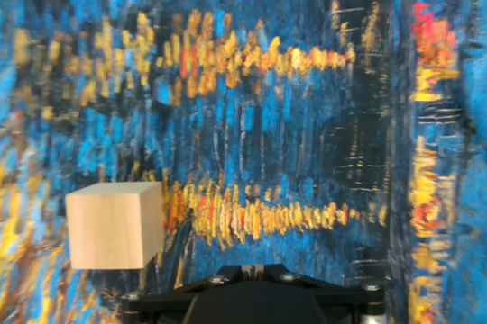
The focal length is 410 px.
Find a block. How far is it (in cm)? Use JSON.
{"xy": [114, 214], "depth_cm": 32.0}
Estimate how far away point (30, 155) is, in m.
0.382
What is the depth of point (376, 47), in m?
0.347
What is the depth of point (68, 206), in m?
0.321
